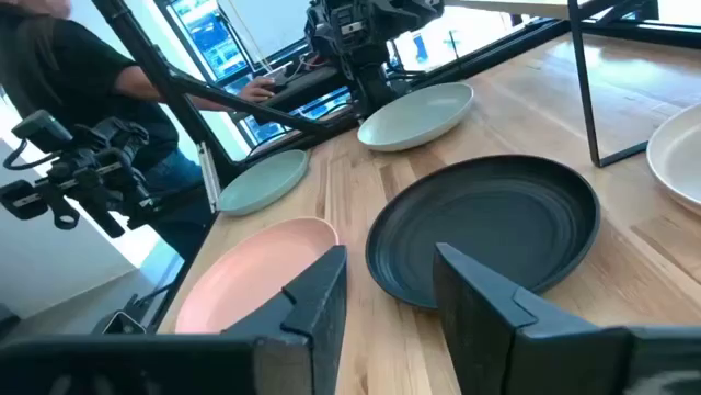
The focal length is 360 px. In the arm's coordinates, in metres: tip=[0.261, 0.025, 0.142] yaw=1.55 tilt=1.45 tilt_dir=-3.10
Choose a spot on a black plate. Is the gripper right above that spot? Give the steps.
Black plate: at (507, 206)
Spot straight below the gripper: below the picture
Gap right in the picture ≈ 0.079 m
Gap up in the picture ≈ 0.207 m
Picture right, in the arm's axes = (cos(yaw), sin(yaw)) = (cos(1.55), sin(1.55)) = (0.021, 1.000)
Picture up, in the arm's axes = (-sin(yaw), cos(yaw)) = (-1.000, 0.021)
Move = gap right * picture right + gap up * picture up = 0.079 * (0.021, 1.000) + 0.207 * (-1.000, 0.021) = (-0.205, 0.083) m
Goal = tip + move = (0.261, 0.025) + (-0.205, 0.083) = (0.056, 0.108) m
Distance to move = sqrt((-0.205)^2 + 0.083^2) = 0.221 m
Lined up (within 0.02 m)? 0.221 >= 0.02, so no
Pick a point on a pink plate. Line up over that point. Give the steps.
Pink plate: at (249, 274)
Spot straight below the gripper: below the picture
Gap right in the picture ≈ -0.230 m
Gap up in the picture ≈ 0.261 m
Picture right, in the arm's axes = (cos(yaw), sin(yaw)) = (cos(1.55), sin(1.55)) = (0.021, 1.000)
Picture up, in the arm's axes = (-sin(yaw), cos(yaw)) = (-1.000, 0.021)
Move = gap right * picture right + gap up * picture up = -0.230 * (0.021, 1.000) + 0.261 * (-1.000, 0.021) = (-0.266, -0.225) m
Goal = tip + move = (0.261, 0.025) + (-0.266, -0.225) = (-0.005, -0.200) m
Distance to move = sqrt((-0.266)^2 + (-0.225)^2) = 0.348 m
Already lined up (within 0.02 m)? 0.348 >= 0.02, so no
